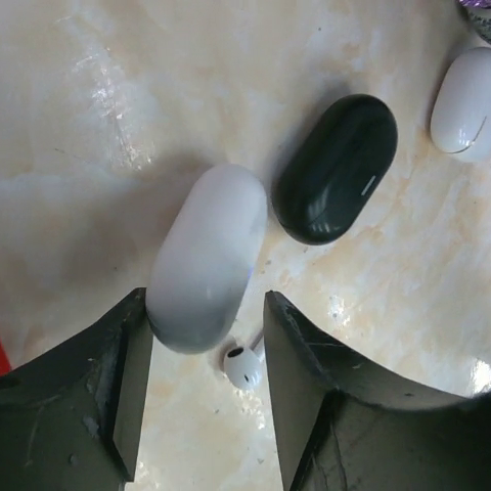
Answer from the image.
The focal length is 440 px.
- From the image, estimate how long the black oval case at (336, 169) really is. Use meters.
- 0.065 meters
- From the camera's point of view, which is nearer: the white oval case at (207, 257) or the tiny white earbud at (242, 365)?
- the white oval case
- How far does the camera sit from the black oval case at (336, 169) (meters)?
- 0.169 meters
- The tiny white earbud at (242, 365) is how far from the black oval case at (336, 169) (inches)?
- 3.5 inches
